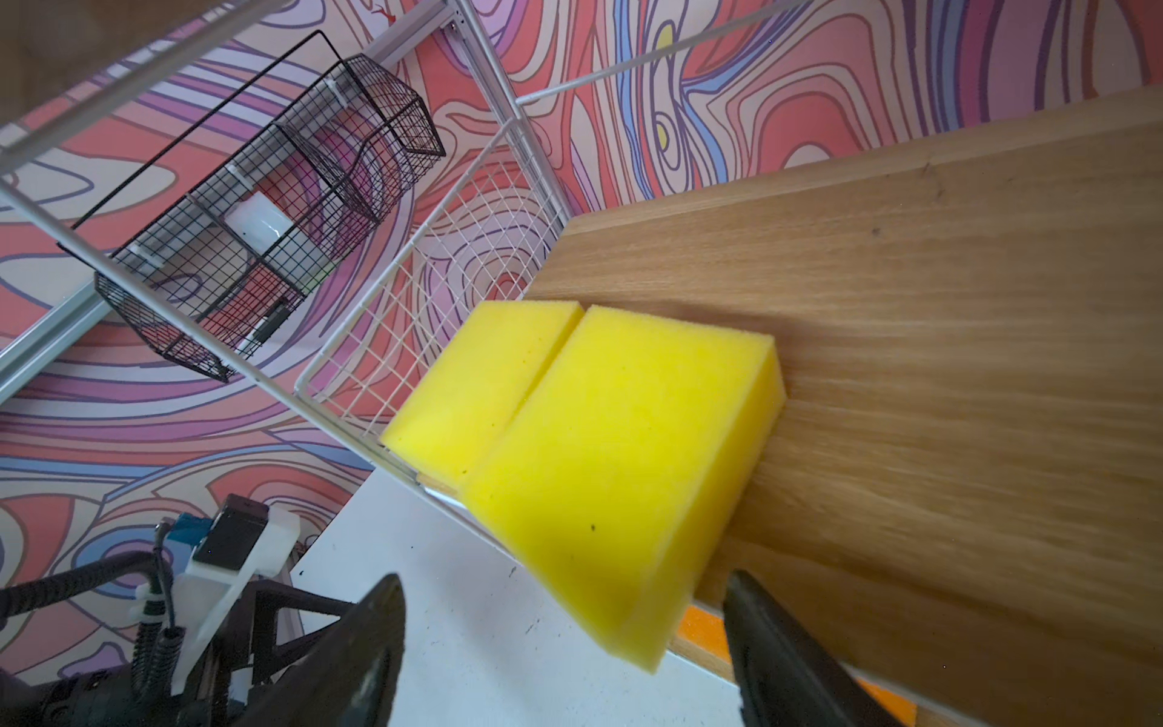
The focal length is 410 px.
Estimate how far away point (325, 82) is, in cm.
50.3
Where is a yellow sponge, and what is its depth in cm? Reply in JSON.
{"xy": [607, 483], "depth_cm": 11.4}
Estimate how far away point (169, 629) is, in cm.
22.5
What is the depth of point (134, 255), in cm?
44.3
